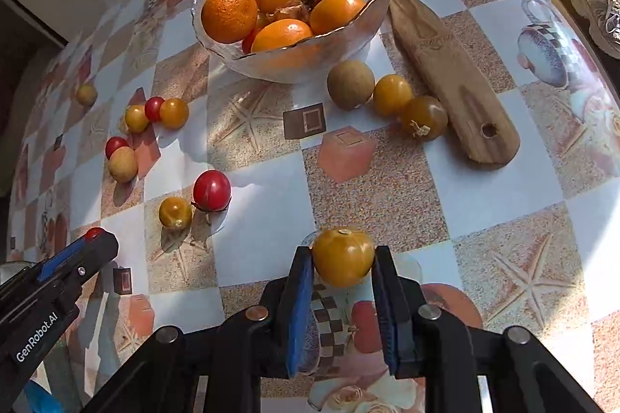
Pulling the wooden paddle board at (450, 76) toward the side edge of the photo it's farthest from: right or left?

left

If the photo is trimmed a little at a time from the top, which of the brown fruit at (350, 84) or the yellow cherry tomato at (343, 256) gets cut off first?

the brown fruit

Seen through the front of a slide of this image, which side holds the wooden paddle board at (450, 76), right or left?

right

